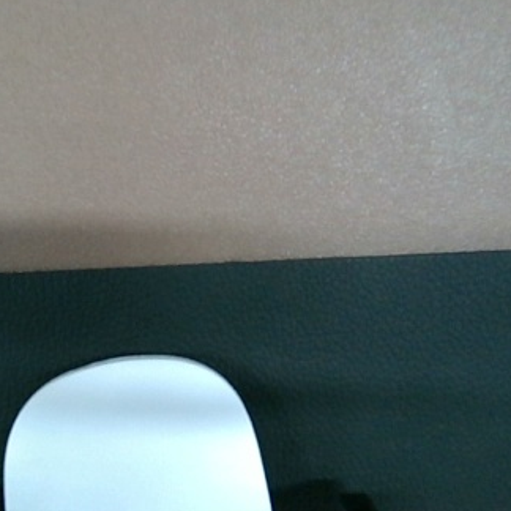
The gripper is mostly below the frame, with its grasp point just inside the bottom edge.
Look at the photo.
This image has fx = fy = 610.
Check the distance from my fingertips to the white mouse.
Answer: The fingertips are 3 centimetres from the white mouse.
